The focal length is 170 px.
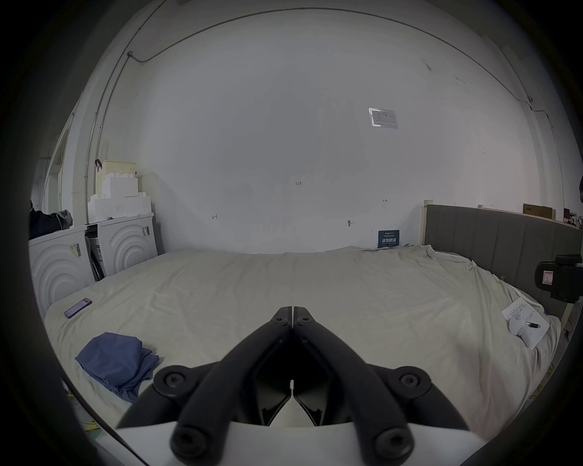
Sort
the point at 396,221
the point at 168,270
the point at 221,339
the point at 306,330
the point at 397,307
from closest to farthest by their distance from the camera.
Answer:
the point at 306,330 < the point at 221,339 < the point at 397,307 < the point at 168,270 < the point at 396,221

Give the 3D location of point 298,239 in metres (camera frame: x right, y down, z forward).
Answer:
(0.042, 0.041, 1.195)

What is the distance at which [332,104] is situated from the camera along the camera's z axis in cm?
99.5

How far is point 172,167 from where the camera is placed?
1184 mm

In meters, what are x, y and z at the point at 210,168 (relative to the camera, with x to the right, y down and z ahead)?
(-0.618, -0.497, 1.161)

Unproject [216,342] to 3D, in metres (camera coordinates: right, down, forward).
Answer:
(-0.189, 0.273, 0.348)

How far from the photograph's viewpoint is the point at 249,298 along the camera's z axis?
56.2 cm

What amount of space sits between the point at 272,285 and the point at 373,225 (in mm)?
846

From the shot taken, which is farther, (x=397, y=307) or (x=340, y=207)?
(x=340, y=207)

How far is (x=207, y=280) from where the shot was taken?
2.287 feet

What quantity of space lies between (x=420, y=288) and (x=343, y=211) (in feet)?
2.403

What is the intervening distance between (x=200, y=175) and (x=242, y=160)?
1.202 ft

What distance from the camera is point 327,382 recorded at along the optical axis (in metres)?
0.053

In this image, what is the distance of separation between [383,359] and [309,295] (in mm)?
335

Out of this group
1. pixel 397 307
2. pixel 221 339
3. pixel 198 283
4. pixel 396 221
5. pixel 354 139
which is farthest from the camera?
pixel 396 221

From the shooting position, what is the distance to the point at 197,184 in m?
1.192

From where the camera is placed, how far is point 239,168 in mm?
1145

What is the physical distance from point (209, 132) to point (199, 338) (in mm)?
1373

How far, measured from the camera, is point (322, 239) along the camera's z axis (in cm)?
118.0

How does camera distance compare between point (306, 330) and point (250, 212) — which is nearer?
point (306, 330)

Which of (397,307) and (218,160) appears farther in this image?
(218,160)

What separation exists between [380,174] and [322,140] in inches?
18.37

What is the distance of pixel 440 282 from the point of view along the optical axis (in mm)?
503
